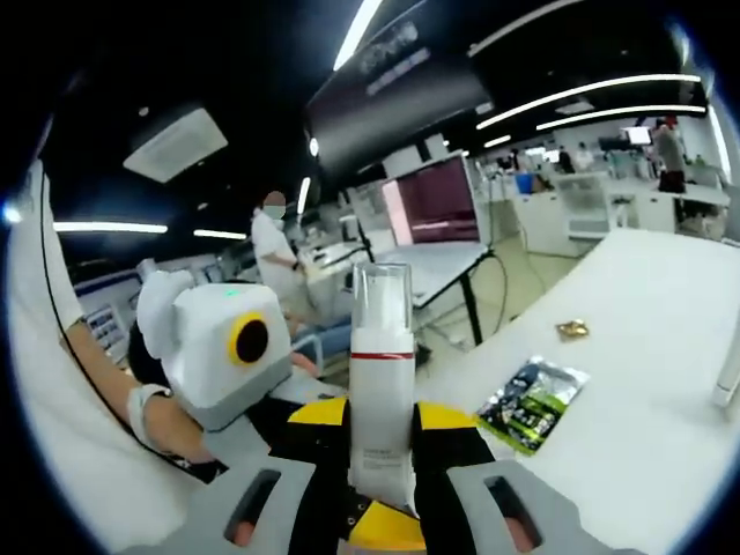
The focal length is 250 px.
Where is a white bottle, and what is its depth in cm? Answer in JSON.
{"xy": [382, 367], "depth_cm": 9.4}
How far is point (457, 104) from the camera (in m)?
0.367
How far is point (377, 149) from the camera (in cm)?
57.5
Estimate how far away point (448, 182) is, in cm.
54.9
